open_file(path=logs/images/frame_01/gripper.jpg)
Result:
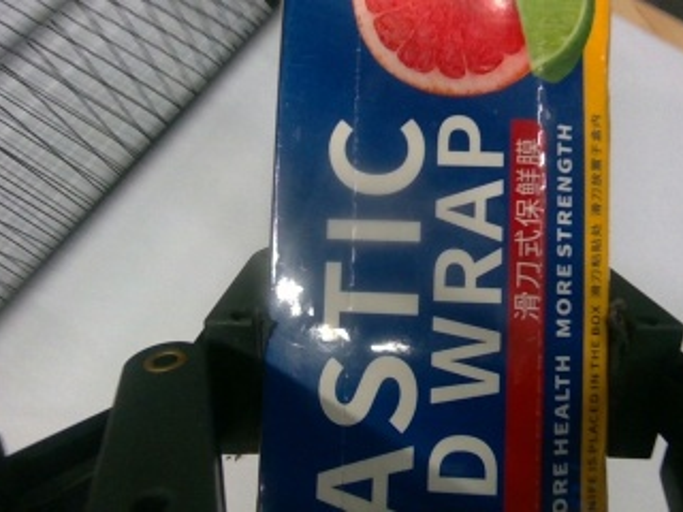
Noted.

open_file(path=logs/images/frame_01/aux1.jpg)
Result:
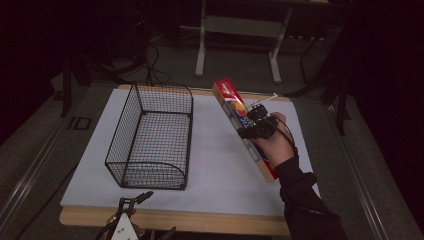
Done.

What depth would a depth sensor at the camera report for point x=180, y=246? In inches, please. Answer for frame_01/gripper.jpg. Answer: 10 inches
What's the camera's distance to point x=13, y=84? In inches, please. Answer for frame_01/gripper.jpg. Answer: 12 inches
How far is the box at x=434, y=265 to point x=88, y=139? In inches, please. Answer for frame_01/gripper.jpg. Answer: 11 inches
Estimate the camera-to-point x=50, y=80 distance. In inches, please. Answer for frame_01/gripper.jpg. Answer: 12 inches
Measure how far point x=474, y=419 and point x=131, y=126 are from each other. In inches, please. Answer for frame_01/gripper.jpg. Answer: 11 inches
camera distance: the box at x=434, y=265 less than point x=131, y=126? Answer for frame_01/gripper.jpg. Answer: yes
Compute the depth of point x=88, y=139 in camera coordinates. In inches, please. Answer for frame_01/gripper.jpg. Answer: 11 inches
